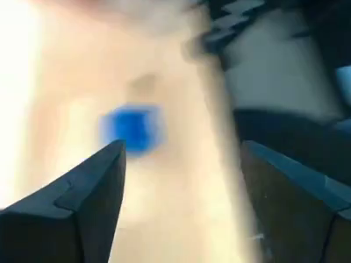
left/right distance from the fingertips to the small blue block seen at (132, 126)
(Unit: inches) Left: 1.2 inches.
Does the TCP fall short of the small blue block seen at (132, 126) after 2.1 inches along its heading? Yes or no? Yes.
